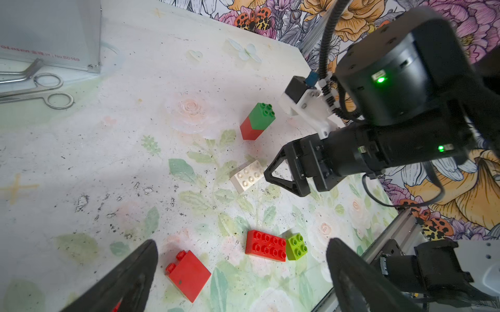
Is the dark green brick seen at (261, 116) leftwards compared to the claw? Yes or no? no
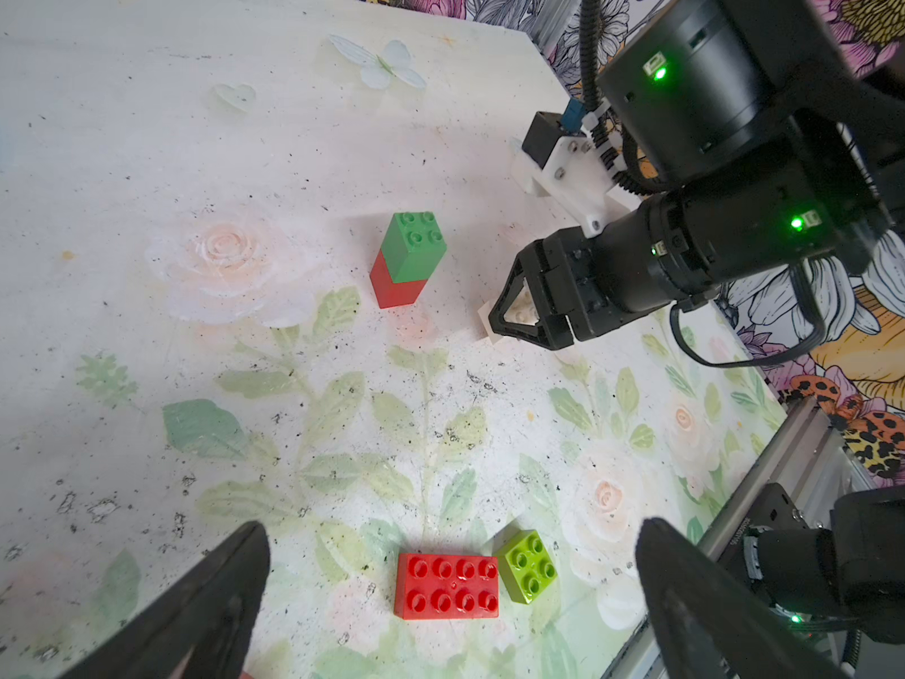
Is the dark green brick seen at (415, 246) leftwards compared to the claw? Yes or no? yes
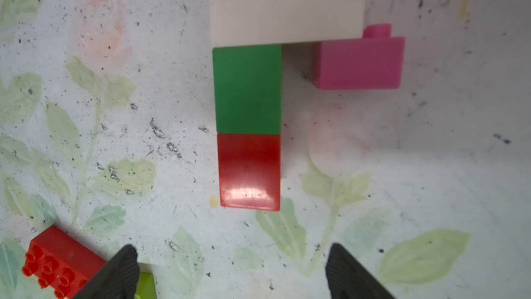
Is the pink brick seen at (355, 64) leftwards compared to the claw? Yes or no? no
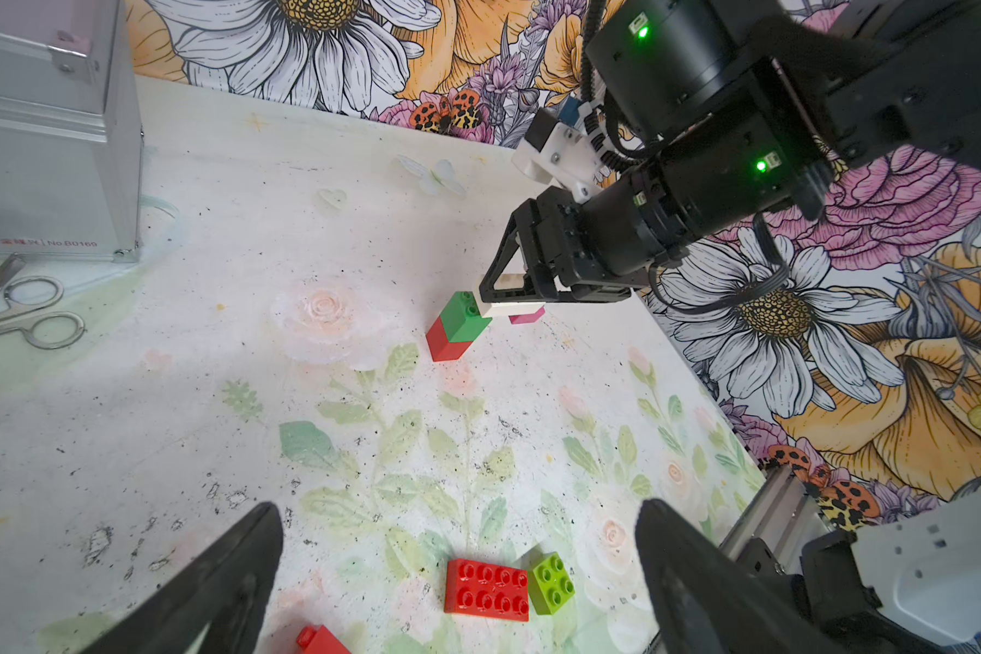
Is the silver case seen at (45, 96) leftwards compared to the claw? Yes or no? yes
